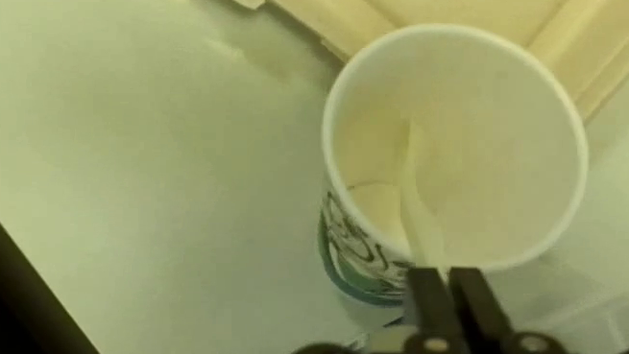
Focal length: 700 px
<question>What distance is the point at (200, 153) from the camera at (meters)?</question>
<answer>Its depth is about 0.330 meters.</answer>
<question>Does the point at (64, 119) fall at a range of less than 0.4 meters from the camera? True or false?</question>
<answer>True.</answer>
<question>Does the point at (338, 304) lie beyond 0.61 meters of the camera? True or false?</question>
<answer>False.</answer>
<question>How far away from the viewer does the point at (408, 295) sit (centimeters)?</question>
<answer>About 15.5 centimeters from the camera.</answer>
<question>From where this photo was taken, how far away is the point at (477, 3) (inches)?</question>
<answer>12.8 inches.</answer>
